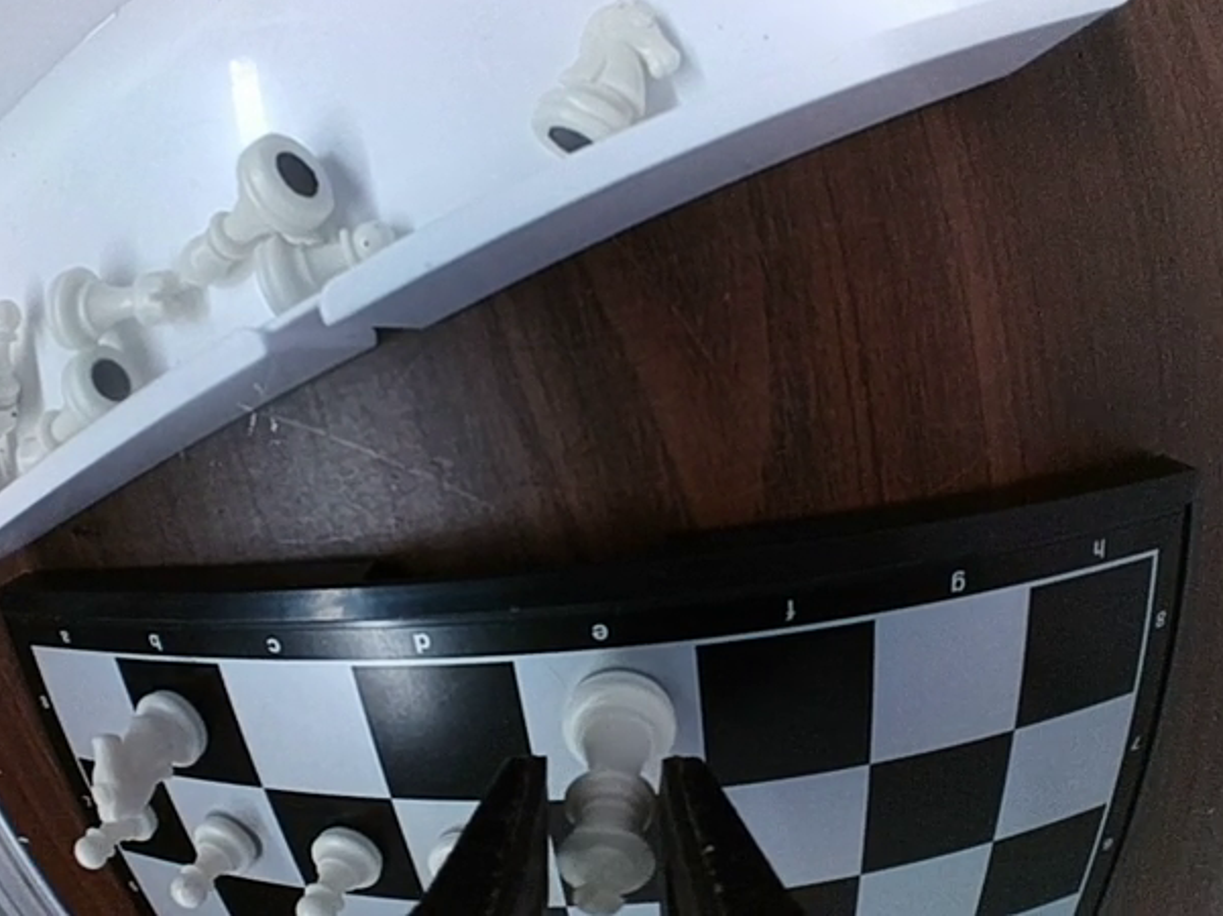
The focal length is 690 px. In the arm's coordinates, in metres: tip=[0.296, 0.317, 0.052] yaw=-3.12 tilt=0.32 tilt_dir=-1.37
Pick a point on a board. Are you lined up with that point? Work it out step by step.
Board: at (914, 691)
Spot straight below the gripper: (603, 792)
Offset right in the picture: about 0.055 m
Offset up in the picture: about 0.002 m
Picture right, in the arm's axes = (cos(yaw), sin(yaw)) = (cos(-3.12), sin(-3.12)) = (-1.000, -0.022)
Picture up, in the arm's axes = (-sin(yaw), cos(yaw)) = (0.022, -1.000)
Move = offset right * picture right + offset up * picture up = 0.055 * (-1.000, -0.022) + 0.002 * (0.022, -1.000) = (-0.055, -0.003) m
New position = tip + move = (0.296, 0.317) + (-0.055, -0.003) = (0.241, 0.314) m
Length of the move = sqrt((-0.055)^2 + (-0.003)^2) = 0.055 m
Lined up (within 0.02 m)? 0.055 >= 0.02, so no
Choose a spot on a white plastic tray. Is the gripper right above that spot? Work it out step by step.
White plastic tray: at (104, 72)
Spot straight below the gripper: (603, 792)
Offset right in the picture: about -0.113 m
Offset up in the picture: about 0.134 m
Picture right, in the arm's axes = (cos(yaw), sin(yaw)) = (cos(-3.12), sin(-3.12)) = (-1.000, -0.022)
Picture up, in the arm's axes = (-sin(yaw), cos(yaw)) = (0.022, -1.000)
Move = offset right * picture right + offset up * picture up = -0.113 * (-1.000, -0.022) + 0.134 * (0.022, -1.000) = (0.116, -0.132) m
New position = tip + move = (0.296, 0.317) + (0.116, -0.132) = (0.412, 0.185) m
Length of the move = sqrt(0.116^2 + (-0.132)^2) = 0.176 m
Lined up (within 0.02 m)? 0.176 >= 0.02, so no
